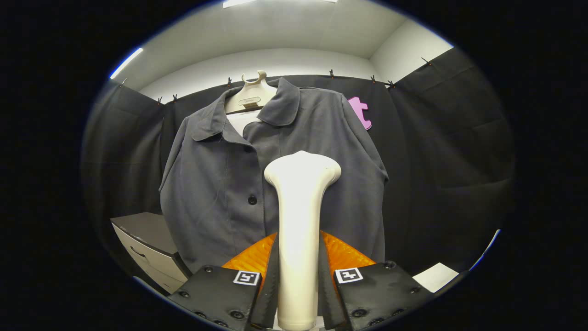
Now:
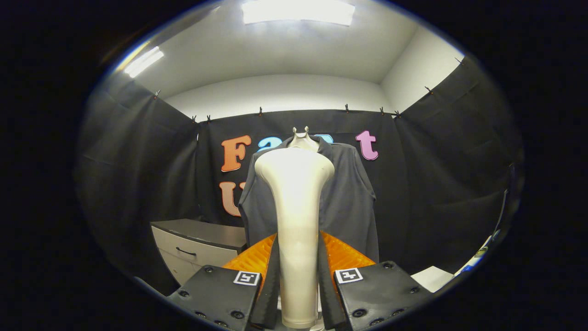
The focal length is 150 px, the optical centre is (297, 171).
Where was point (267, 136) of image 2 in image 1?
hidden
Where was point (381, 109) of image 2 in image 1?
[372, 77]
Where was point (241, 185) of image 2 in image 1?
hidden
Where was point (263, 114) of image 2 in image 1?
[232, 85]
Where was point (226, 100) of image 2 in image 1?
[199, 79]
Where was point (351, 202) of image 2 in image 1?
[338, 187]
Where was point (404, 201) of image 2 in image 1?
[404, 183]
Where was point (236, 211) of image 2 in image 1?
hidden
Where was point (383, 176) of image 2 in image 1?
[379, 151]
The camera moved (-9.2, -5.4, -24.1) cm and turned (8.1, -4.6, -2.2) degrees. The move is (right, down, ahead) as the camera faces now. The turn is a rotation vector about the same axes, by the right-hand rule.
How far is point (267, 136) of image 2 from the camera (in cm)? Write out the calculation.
Same point in image 1: hidden, so can't triangulate
Depth by eye ≈ 124.2 cm
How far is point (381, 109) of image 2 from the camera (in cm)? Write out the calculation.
Same point in image 1: (372, 77)
Lens distortion: too large to triangulate
Depth by eye ≈ 127.5 cm
